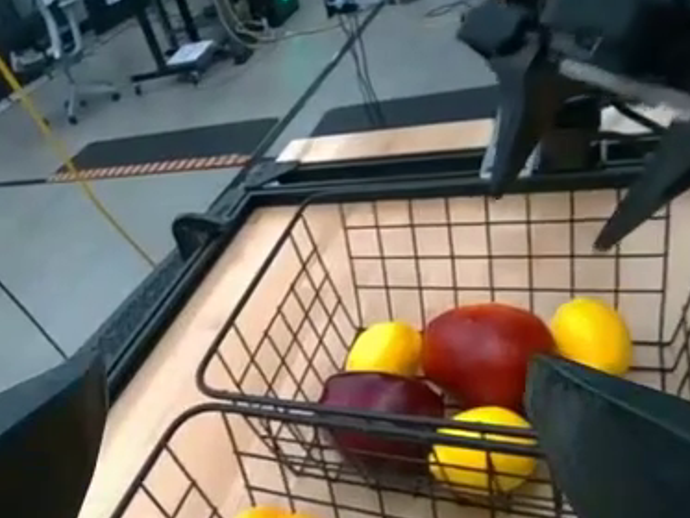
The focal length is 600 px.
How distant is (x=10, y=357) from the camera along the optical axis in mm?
2273

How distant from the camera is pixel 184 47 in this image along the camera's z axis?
5.263m

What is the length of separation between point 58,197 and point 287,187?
10.913 feet

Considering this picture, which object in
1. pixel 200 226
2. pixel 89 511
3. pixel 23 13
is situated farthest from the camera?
pixel 23 13

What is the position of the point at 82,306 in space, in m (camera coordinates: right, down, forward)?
(-1.134, 0.202, 2.450)

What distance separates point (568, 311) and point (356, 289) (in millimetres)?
182

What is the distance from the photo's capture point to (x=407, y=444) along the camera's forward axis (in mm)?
370

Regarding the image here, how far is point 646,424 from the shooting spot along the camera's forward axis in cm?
8.4

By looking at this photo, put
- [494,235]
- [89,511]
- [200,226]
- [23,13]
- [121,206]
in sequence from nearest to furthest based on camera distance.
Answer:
[89,511] → [494,235] → [200,226] → [121,206] → [23,13]

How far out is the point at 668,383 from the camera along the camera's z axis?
1.396 feet

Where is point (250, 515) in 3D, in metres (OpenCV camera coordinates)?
(-0.053, 0.143, 0.324)

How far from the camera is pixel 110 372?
0.545 m

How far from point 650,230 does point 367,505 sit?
13.73 inches

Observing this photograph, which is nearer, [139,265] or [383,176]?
[383,176]

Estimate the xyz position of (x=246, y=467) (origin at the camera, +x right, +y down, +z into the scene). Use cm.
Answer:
(-7.5, 15.7, 44.0)

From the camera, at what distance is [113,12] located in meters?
5.236

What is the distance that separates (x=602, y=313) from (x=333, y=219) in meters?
0.341

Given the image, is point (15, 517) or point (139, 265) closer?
point (15, 517)

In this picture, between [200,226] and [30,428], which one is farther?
[200,226]

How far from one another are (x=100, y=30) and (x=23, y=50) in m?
0.746

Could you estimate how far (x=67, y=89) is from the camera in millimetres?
5429

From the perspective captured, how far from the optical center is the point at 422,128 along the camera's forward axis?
837 millimetres

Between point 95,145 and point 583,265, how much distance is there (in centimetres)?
431.9
